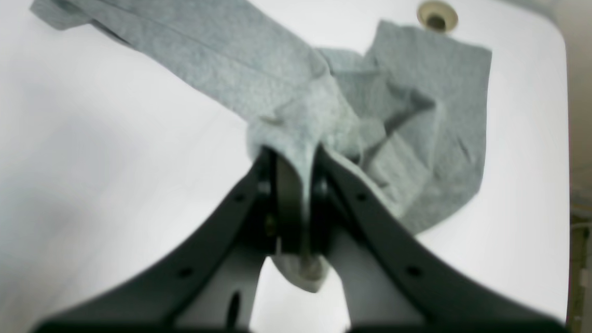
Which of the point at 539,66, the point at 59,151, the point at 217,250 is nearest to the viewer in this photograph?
the point at 217,250

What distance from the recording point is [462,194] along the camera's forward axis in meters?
0.351

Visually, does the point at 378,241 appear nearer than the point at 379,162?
Yes

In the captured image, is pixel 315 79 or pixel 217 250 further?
pixel 315 79

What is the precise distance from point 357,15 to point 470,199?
29.5cm

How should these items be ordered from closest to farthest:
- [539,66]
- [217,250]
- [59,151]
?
[217,250] < [59,151] < [539,66]

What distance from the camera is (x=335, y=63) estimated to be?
379 millimetres

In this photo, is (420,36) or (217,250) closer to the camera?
(217,250)

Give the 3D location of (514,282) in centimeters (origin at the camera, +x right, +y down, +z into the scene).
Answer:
(26.3, 13.9, 33.2)

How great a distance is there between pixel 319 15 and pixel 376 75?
11.9 cm

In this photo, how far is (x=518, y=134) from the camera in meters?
0.388

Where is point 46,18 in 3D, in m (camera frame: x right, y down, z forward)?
(-0.305, -0.180, 0.350)

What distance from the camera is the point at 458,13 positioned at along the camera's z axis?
434mm

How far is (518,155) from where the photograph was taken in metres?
0.379

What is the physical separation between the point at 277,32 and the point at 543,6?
0.456m

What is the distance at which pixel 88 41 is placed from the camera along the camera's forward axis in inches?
13.76

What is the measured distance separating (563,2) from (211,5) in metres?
0.554

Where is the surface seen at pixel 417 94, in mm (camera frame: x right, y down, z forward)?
(162, -96, 378)

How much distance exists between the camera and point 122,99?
0.335 metres

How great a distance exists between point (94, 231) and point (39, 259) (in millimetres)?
55

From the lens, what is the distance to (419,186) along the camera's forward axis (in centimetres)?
34.4

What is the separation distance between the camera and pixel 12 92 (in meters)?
0.322

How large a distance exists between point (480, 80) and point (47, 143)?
1.815 ft
